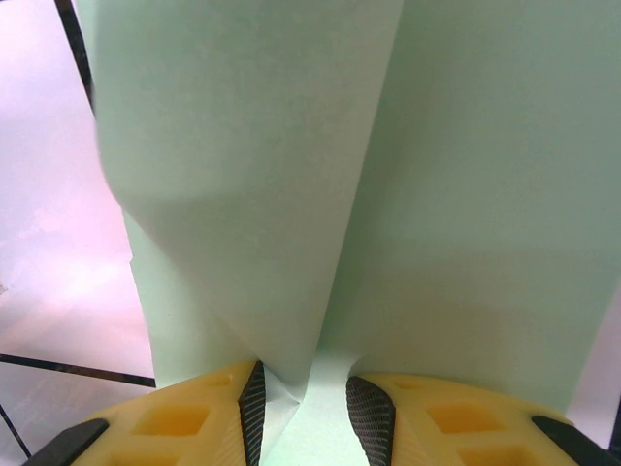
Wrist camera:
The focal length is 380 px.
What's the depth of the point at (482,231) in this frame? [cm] Close to 6.6 cm.
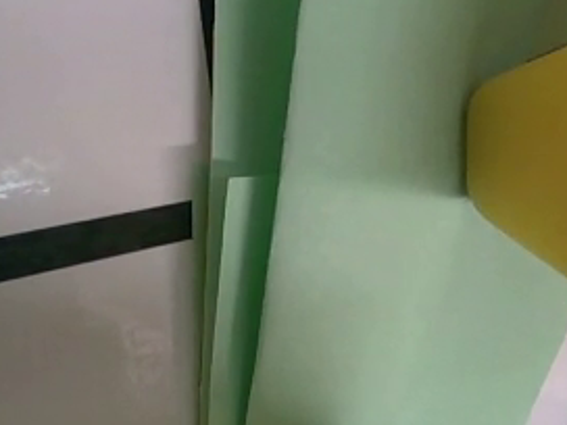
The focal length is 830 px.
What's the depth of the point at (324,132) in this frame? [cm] Close to 9.6 cm.
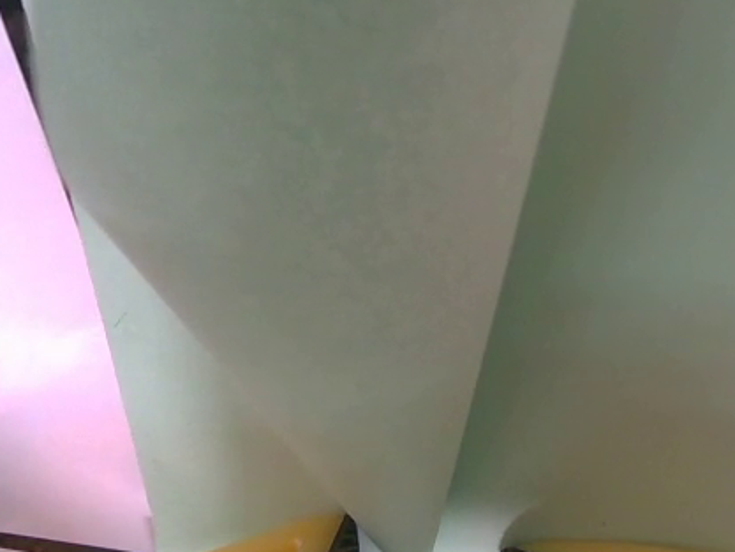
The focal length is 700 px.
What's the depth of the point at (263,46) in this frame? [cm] Close to 6.3 cm.
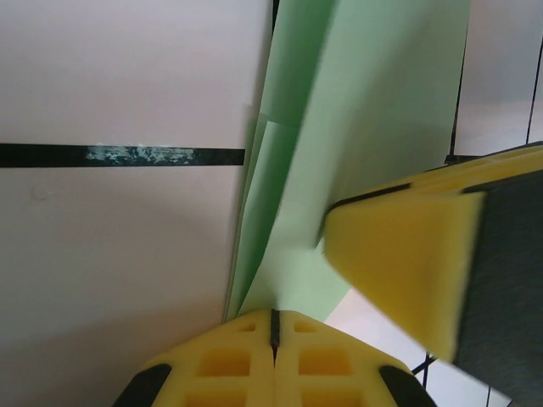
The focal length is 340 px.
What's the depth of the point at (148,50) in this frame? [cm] Close to 6.6 cm.
